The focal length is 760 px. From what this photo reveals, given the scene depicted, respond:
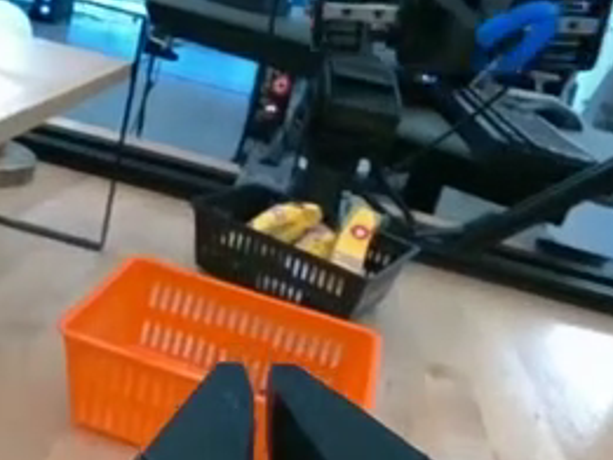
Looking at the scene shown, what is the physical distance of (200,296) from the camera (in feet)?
1.479

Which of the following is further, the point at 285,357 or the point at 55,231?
the point at 55,231

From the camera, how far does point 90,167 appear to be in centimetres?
75.3

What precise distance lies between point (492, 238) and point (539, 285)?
0.062 meters

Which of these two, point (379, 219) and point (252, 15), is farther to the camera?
point (252, 15)

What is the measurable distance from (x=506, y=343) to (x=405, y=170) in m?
0.475

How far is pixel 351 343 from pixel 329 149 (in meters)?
0.310

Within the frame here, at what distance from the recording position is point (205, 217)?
0.584 metres

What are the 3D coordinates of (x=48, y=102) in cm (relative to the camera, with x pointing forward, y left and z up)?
(38.3, 13.5, 6.7)

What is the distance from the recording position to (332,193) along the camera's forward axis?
28.25 inches

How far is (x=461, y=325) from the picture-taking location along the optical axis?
0.648 meters

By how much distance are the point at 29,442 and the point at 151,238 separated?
0.299 metres

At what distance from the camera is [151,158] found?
79.1 centimetres

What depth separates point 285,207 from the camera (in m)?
0.632

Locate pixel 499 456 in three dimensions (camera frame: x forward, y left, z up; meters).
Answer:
(0.473, -0.112, -0.136)

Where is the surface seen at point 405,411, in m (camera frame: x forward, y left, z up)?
(0.488, -0.059, -0.114)

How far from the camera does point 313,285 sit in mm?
556

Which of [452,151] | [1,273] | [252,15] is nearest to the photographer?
[1,273]

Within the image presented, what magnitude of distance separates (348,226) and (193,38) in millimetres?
710

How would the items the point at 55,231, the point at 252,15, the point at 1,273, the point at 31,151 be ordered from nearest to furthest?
the point at 1,273, the point at 55,231, the point at 31,151, the point at 252,15

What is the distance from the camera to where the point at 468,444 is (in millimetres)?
474

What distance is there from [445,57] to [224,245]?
0.209 metres

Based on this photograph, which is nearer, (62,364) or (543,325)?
(62,364)
